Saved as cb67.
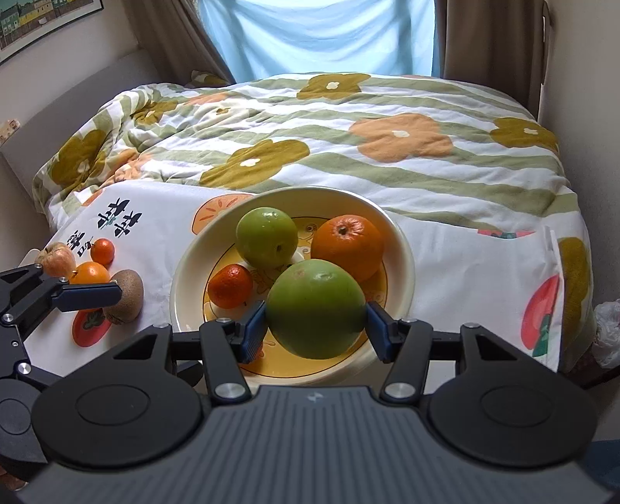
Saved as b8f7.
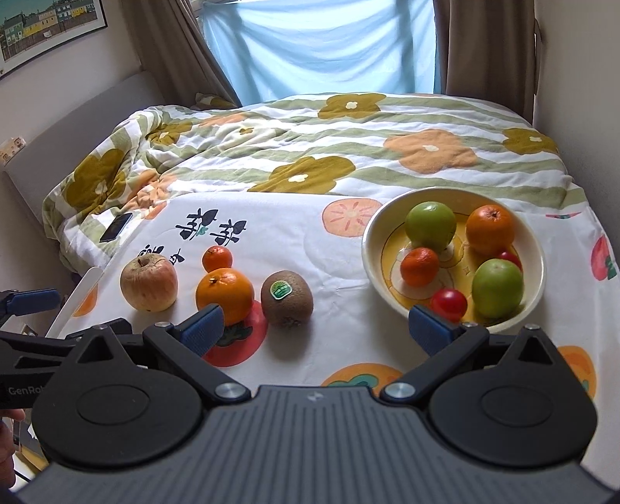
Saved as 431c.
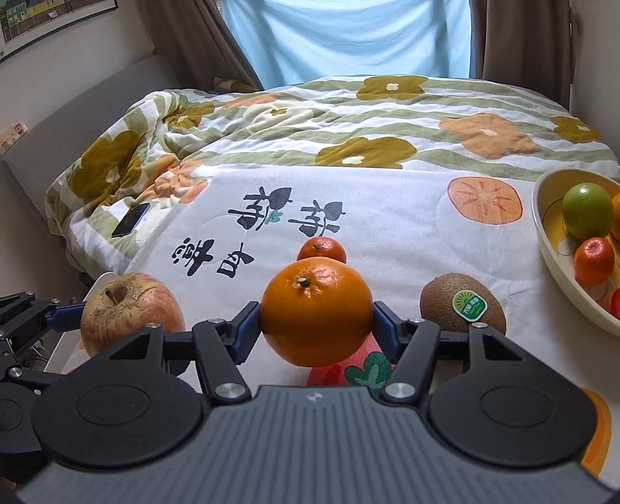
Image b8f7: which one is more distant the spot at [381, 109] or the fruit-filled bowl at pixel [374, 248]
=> The spot at [381, 109]
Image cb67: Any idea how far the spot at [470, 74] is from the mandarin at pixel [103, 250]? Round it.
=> 56 inches
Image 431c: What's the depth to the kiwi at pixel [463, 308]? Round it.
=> 6 inches
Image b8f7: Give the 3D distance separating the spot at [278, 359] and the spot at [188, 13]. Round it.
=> 71 inches
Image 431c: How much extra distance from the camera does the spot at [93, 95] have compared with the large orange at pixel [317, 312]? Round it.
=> 30 inches
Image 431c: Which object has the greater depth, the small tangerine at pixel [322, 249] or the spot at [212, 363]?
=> The small tangerine at pixel [322, 249]
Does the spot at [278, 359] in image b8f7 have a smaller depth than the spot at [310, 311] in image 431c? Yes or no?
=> No
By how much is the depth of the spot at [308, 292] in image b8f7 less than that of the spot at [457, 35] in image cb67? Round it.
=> 24 inches
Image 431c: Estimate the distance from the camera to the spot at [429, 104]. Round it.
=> 33 inches
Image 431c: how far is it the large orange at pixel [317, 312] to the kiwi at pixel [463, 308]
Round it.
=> 4 inches
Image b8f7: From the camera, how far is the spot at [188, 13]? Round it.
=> 46 inches
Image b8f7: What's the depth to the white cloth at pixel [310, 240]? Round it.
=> 14 inches
